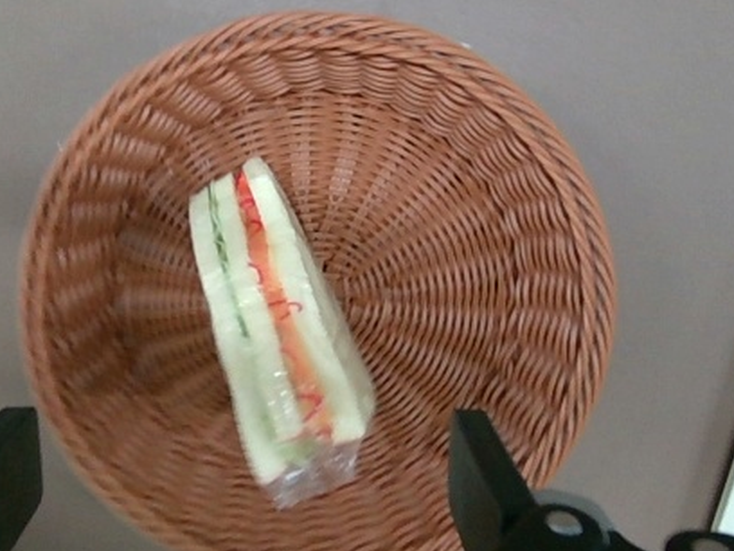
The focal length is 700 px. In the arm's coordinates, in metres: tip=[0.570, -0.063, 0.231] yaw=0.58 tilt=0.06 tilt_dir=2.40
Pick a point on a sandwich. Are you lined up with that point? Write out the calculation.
Sandwich: pixel (279, 337)
Where the gripper would land: (277, 279)
Error right in the image ≈ 0.002 m
Error up in the image ≈ -0.021 m
Image right, in the arm's axes = (cos(yaw), sin(yaw)) = (cos(0.58), sin(0.58)) = (0.836, 0.548)
Image up, in the arm's axes = (-sin(yaw), cos(yaw)) = (-0.548, 0.836)
Move = error right × image right + error up × image up = 0.002 × (0.836, 0.548) + (-0.021) × (-0.548, 0.836) = (0.013, -0.016) m
New position = tip + move = (0.570, -0.063) + (0.013, -0.016) = (0.583, -0.079) m
Distance to move = √(0.013² + (-0.016)²) = 0.021 m
Lined up (within 0.02 m)? 0.021 ≥ 0.02, so no
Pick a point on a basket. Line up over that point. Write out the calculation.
Basket: pixel (513, 189)
Where the gripper would land: (277, 279)
Error right in the image ≈ 0.119 m
Error up in the image ≈ 0.033 m
Image right, in the arm's axes = (cos(yaw), sin(yaw)) = (cos(0.58), sin(0.58)) = (0.836, 0.548)
Image up, in the arm's axes = (-sin(yaw), cos(yaw)) = (-0.548, 0.836)
Move = error right × image right + error up × image up = 0.119 × (0.836, 0.548) + 0.033 × (-0.548, 0.836) = (0.081, 0.093) m
New position = tip + move = (0.570, -0.063) + (0.081, 0.093) = (0.651, 0.030) m
Distance to move = √(0.081² + 0.093²) = 0.123 m
Lined up already (within 0.02 m)? 0.123 ≥ 0.02, so no
